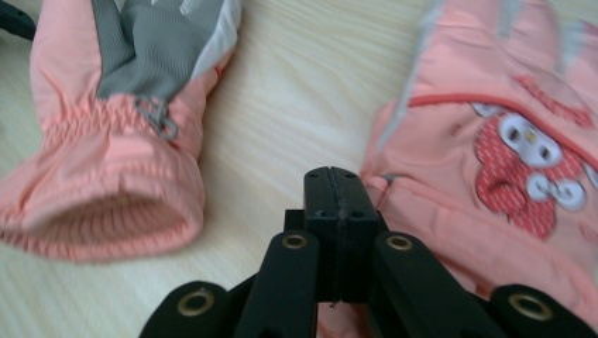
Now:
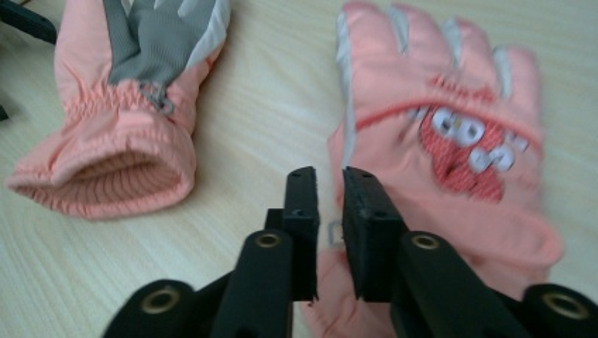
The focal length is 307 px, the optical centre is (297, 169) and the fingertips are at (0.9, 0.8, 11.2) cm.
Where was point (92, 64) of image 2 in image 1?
[76, 72]
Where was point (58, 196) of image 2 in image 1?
[34, 237]
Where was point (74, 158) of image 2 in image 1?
[51, 199]
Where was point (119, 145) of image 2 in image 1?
[109, 186]
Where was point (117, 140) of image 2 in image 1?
[108, 178]
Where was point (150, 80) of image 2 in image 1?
[148, 95]
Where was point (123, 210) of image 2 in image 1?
[115, 253]
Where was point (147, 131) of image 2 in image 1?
[145, 165]
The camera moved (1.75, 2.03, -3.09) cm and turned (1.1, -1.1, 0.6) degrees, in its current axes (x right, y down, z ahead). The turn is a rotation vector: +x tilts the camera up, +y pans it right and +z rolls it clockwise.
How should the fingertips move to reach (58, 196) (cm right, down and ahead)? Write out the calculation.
Same point in image 1: (34, 237)
Lens distortion: small
Without the rotation = (34, 237) rotated by (-1.1, 1.1, -0.6) degrees = (44, 245)
Shift in y = 245 - 196 = 49 px
Pixels from centre = 245 - 169 = 76 px
Depth = (focal length * move down - pixels from centre * move ahead) / shift = (307 * 2.03 - 76 * (-3.09)) / 49 = (623.21 - (-234.84)) / 49 = 858.05 / 49 = 17.5 cm
Right of the camera ≈ -13.8 cm
Down from the camera ≈ 1.5 cm
From the fingertips = (right, down, depth) - fingertips = (-13.8, 1.5, 17.5) - (0.9, 0.8, 11.2) = (-14.7, 0.7, 6.3) cm
If I closed now, would that point be between the fingertips? no
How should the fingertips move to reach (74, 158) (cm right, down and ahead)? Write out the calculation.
Same point in image 1: (51, 199)
Lens distortion: small
Without the rotation = (51, 199) rotated by (-1.1, 1.1, -0.6) degrees = (60, 207)
Shift in y = 207 - 158 = 49 px
Pixels from centre = 207 - 169 = 38 px
Depth = (focal length * move down - pixels from centre * move ahead) / shift = (307 * 2.03 - 38 * (-3.09)) / 49 = (623.21 - (-117.42)) / 49 = 740.63 / 49 = 15.1 cm
Right of the camera = (x - centre x) * depth / focal length = (74 - 297) * 15.1 / 307 = -11.0 cm
Down from the camera = (y - centre y) * depth / focal length = (158 - 169) * 15.1 / 307 = -0.5 cm
From the fingertips = (right, down, depth) - fingertips = (-11.0, -0.5, 15.1) - (0.9, 0.8, 11.2) = (-11.9, -1.3, 3.9) cm
If I closed now, would that point be between the fingertips? no
